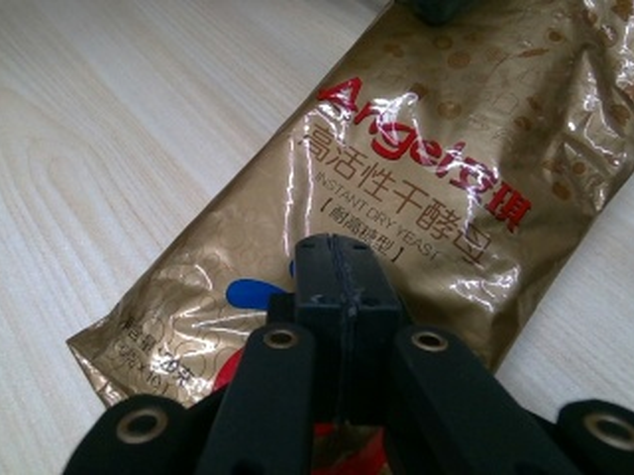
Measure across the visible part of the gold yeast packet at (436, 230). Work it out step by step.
Physical span ≈ 8.2 cm
Edge pixels: (304, 105), (528, 318)
Apparent span = √((528 - 304)² + (318 - 105)²) = 309 px
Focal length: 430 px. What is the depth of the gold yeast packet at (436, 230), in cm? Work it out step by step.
Distance from the camera = focal length · physical span / apparent span = 430 · 8.2 / 309 = 11.4 cm
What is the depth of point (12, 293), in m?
0.144
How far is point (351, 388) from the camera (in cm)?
7.6
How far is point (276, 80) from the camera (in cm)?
16.0
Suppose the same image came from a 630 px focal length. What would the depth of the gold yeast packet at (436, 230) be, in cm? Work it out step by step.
Distance from the camera = focal length · physical span / apparent span = 630 · 8.2 / 309 = 16.7 cm
